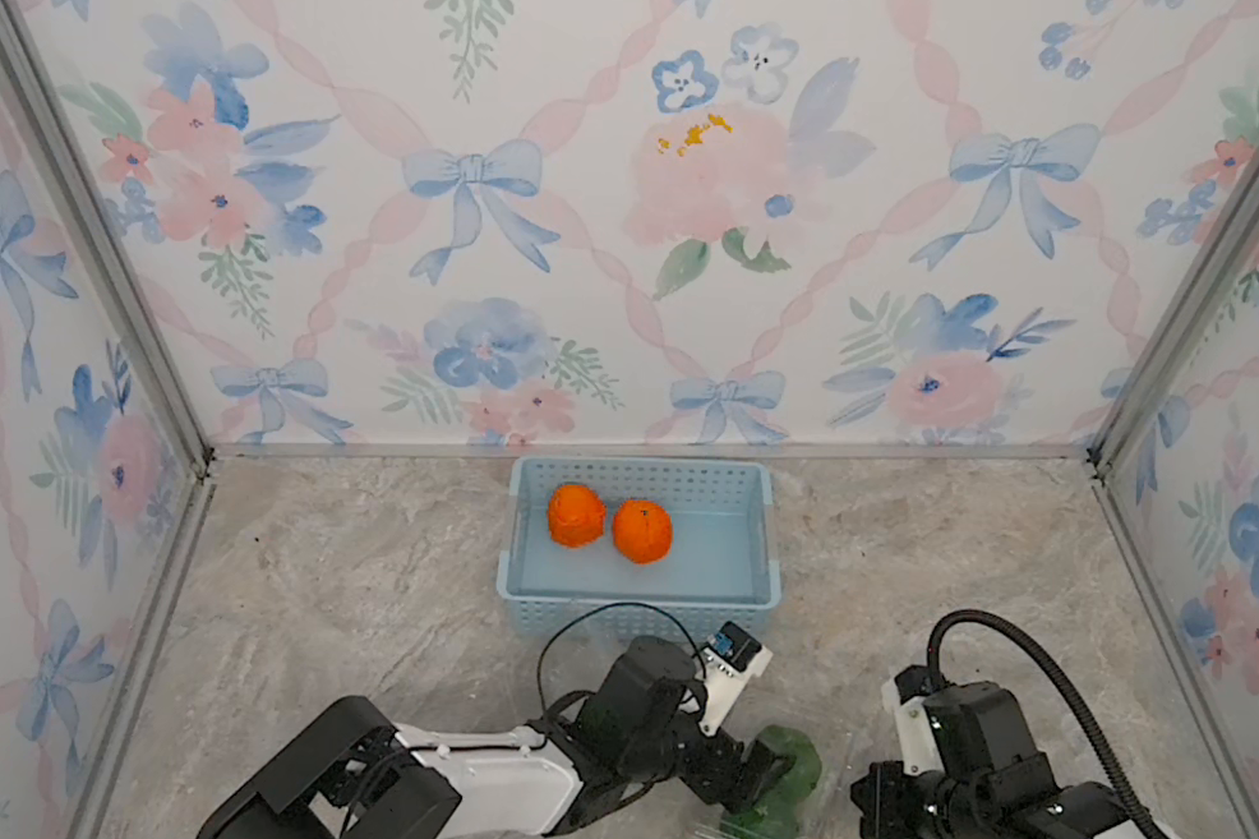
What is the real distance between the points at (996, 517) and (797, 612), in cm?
30.1
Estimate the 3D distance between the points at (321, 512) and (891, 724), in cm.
70.7
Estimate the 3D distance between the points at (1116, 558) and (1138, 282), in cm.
31.7
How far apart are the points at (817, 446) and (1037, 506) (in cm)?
28.1
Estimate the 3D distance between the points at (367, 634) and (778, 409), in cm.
58.3
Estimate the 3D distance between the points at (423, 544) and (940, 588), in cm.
60.9
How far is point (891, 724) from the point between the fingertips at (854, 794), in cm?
13.3
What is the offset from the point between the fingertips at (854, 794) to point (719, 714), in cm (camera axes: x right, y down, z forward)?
-13.5, -8.8, -7.6
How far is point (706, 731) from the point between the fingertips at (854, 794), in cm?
17.9
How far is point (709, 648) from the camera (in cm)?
80.7
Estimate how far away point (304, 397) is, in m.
1.204
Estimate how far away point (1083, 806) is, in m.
0.635
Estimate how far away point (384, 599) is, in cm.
108.9
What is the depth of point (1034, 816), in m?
0.624
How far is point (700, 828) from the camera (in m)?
0.842
